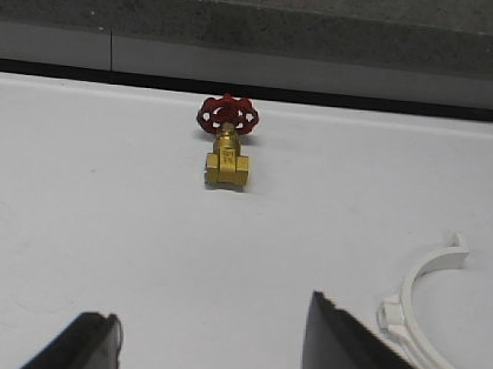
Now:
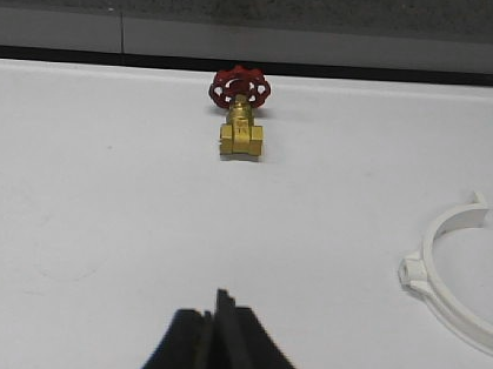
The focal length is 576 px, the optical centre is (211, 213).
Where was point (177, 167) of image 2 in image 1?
[160, 194]
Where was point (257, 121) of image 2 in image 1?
[243, 149]
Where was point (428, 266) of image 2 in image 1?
[407, 310]
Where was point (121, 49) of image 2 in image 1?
[111, 67]
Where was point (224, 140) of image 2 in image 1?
[209, 169]
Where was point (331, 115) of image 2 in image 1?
[318, 145]
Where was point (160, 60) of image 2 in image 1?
[150, 79]
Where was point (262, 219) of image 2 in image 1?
[244, 253]
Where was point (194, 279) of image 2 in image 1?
[172, 314]
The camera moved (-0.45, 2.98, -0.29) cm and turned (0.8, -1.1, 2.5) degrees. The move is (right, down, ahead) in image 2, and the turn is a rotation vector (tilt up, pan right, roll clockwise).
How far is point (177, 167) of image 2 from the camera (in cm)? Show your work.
Match in image 1: (160, 194)
Lens distortion: small
Without the rotation = (160, 194) rotated by (-0.8, 1.1, -2.5) degrees = (171, 204)
Disparity in y = 204 - 167 = 37 px
Pixels from centre = 204 - 213 = -9 px
Depth = (focal length * move down - pixels from centre * move ahead) / disparity = (576 * 2.98 - (-9) * (-0.29)) / 37 = (1716.48 - 2.61) / 37 = 1713.87 / 37 = 46.3 cm
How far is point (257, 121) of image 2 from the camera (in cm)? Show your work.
Match in image 1: (243, 149)
Lens distortion: small
Without the rotation = (243, 149) rotated by (-0.8, 1.1, -2.5) degrees = (251, 155)
Disparity in y = 155 - 121 = 34 px
Pixels from centre = 155 - 213 = -58 px
Depth = (focal length * move down - pixels from centre * move ahead) / disparity = (576 * 2.98 - (-58) * (-0.29)) / 34 = (1716.48 - 16.82) / 34 = 1699.66 / 34 = 50.0 cm
